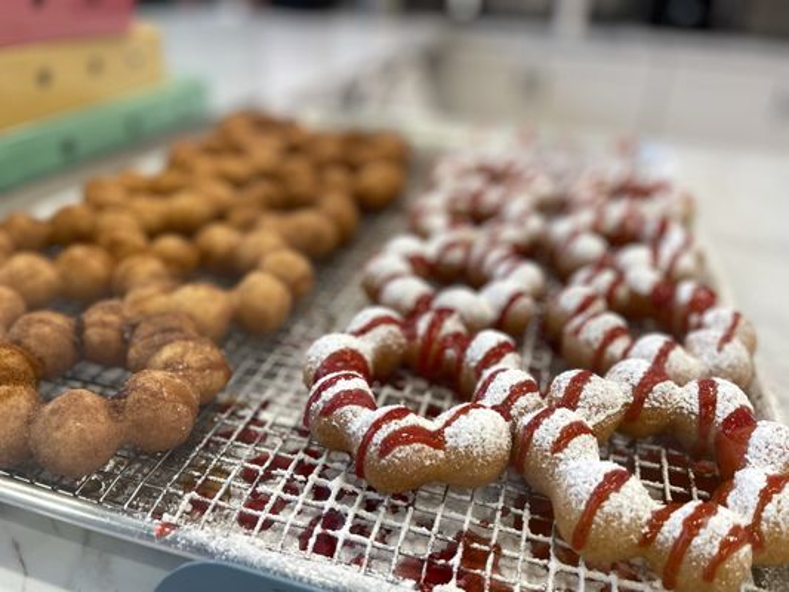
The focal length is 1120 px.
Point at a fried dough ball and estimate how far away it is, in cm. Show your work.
Pixel: (74, 434)
Endpoints: (33, 453), (114, 415)
Size in the image = sqrt((114 - 33)**2 + (453 - 415)**2) = 89 px
Actual size ~ 3.0 cm
Distance = focal length * actual size / size in the image = 1120 * 3.0 / 89 = 37.8 cm
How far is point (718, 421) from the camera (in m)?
0.392
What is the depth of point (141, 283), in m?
0.469
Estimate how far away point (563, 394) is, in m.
0.396
